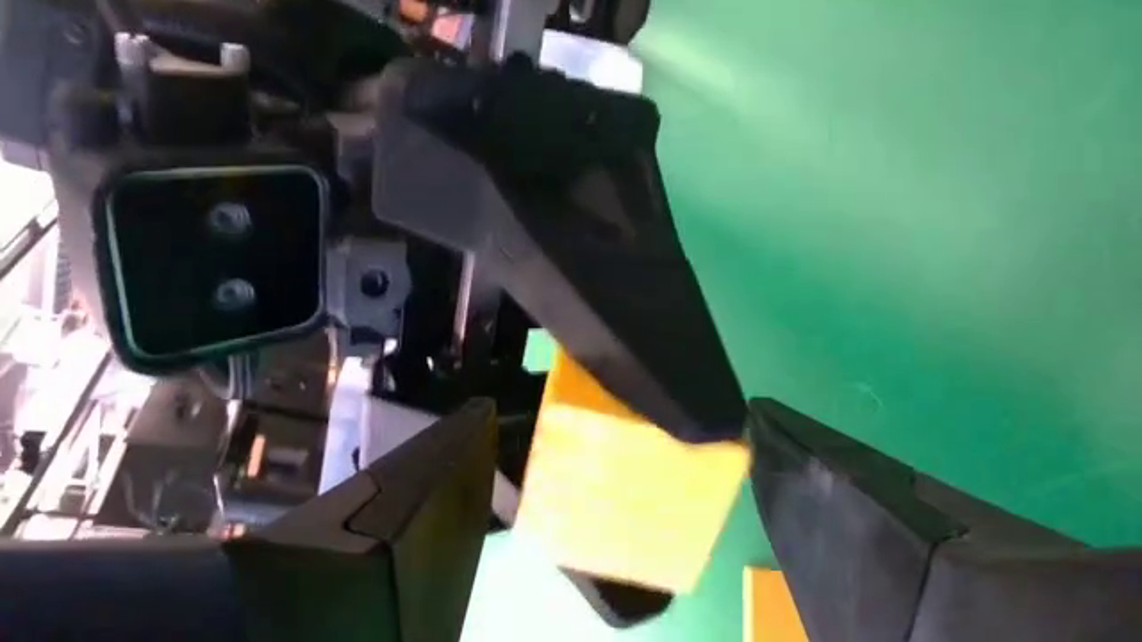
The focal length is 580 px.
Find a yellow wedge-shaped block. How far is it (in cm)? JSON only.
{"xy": [628, 498], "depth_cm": 10.2}
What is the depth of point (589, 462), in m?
0.100
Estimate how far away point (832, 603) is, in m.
0.078
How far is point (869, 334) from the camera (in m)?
0.189
